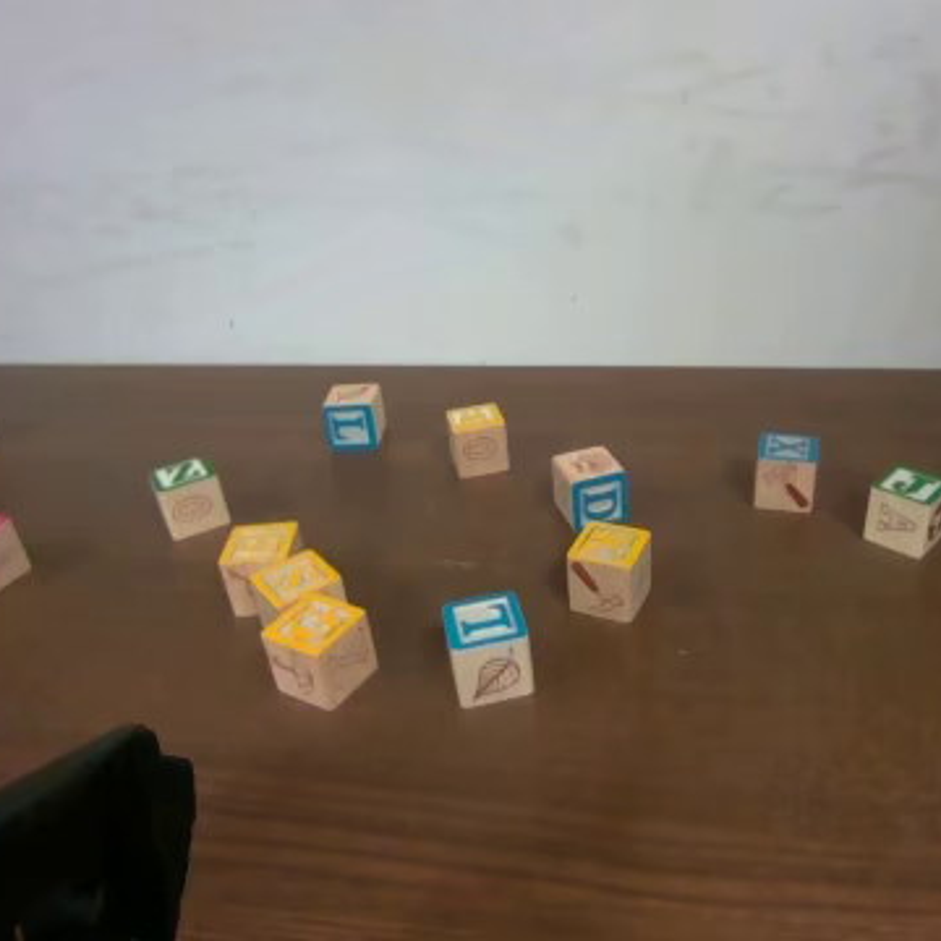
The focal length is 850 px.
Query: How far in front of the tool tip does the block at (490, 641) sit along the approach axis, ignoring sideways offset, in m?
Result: 0.196
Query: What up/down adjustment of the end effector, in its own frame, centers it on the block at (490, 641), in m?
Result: down: 0.124
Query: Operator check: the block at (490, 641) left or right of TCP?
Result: left
